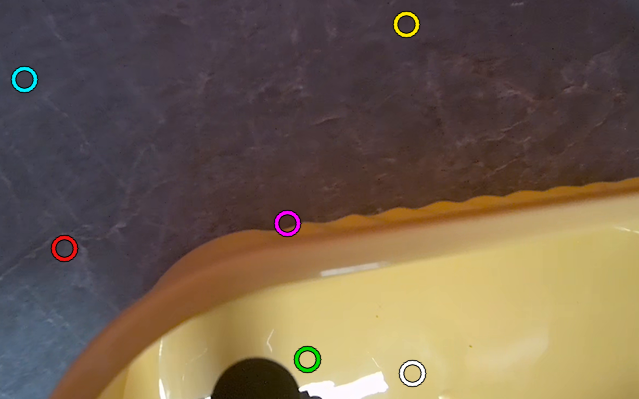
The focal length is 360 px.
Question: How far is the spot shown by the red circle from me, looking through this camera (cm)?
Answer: 10.1

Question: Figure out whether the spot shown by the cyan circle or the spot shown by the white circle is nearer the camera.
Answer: spot shown by the cyan circle

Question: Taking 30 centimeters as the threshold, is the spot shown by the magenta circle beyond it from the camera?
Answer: nope

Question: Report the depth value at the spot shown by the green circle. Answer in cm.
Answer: 12.9

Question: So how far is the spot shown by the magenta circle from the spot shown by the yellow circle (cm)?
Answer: 7.3

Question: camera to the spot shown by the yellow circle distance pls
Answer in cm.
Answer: 12.9

